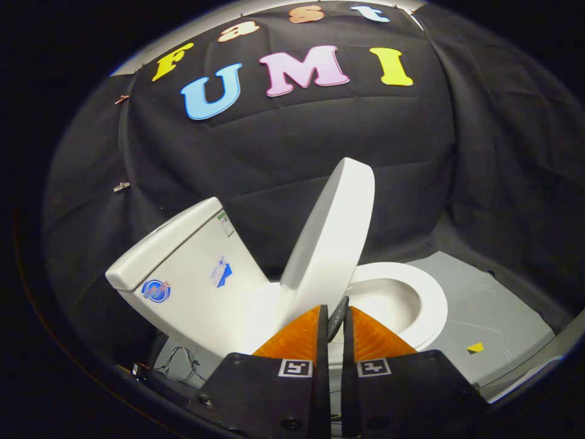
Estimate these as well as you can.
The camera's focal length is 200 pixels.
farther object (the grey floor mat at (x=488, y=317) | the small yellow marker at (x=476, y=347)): the grey floor mat
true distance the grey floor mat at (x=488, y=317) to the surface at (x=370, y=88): 1.146 m
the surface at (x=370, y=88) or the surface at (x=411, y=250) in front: the surface at (x=370, y=88)
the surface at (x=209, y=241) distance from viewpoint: 0.420 m
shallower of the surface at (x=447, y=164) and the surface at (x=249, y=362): the surface at (x=249, y=362)
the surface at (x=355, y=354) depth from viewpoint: 0.071 m
